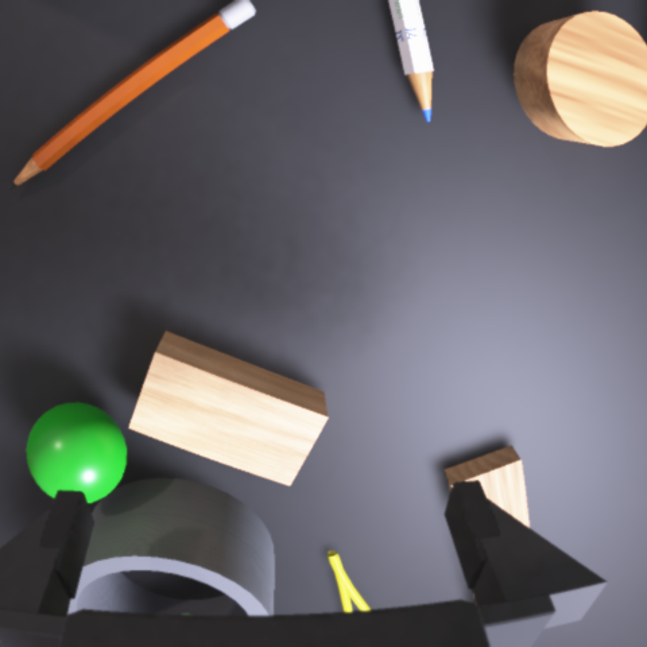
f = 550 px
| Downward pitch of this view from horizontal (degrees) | 68 degrees |
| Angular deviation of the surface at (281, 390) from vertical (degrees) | 0 degrees |
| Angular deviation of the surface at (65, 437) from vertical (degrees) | 37 degrees |
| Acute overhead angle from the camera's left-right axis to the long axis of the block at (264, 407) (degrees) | 25 degrees |
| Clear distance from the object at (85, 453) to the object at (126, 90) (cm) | 8.3 cm |
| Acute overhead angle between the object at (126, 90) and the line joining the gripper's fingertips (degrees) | 33 degrees |
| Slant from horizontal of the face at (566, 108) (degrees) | 1 degree |
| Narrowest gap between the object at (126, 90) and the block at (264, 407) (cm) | 7.4 cm |
